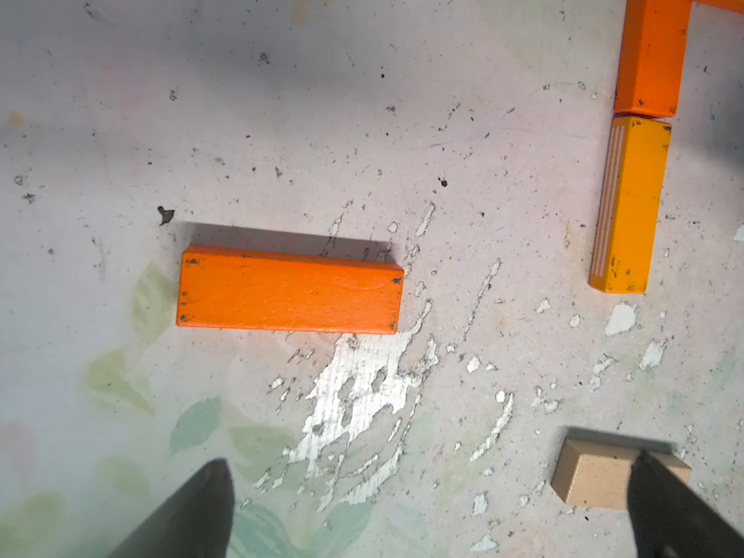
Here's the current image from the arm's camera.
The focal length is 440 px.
[INFO] left/right shift for the lone orange block: Left 2 in
[INFO] end effector approach distance the lone orange block: 3 in
